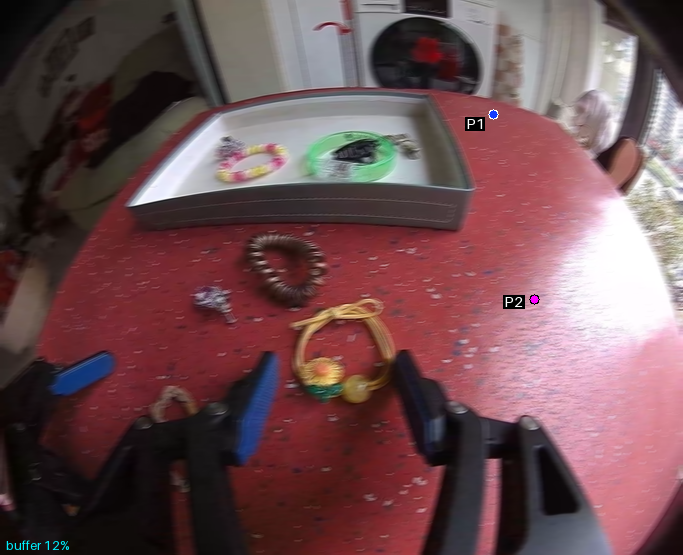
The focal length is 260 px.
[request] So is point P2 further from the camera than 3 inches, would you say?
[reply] yep
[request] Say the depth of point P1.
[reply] Its depth is about 11.1 inches.
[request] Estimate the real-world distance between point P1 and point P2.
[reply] roughly 13.4 inches
